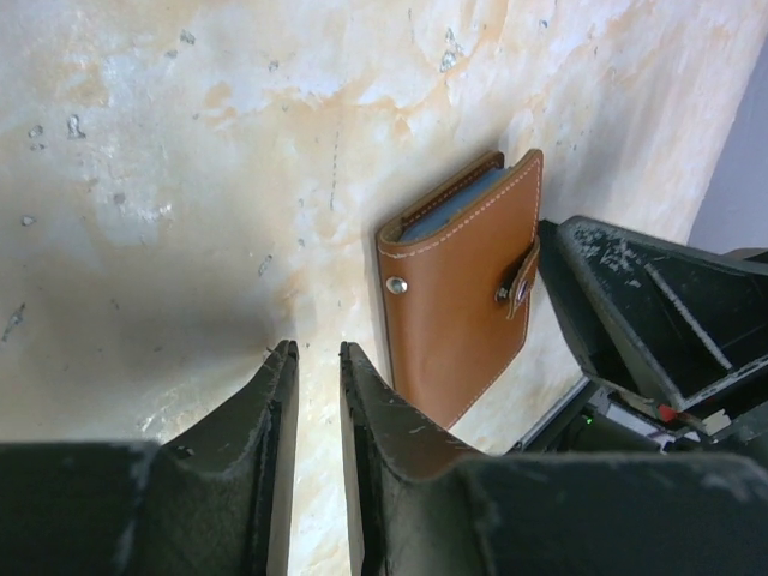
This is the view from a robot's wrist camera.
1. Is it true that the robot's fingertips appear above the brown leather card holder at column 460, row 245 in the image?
no
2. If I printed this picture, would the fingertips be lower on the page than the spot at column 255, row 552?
no
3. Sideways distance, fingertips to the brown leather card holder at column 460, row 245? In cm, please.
right: 4.8 cm
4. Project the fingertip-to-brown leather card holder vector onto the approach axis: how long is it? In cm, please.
about 4.2 cm
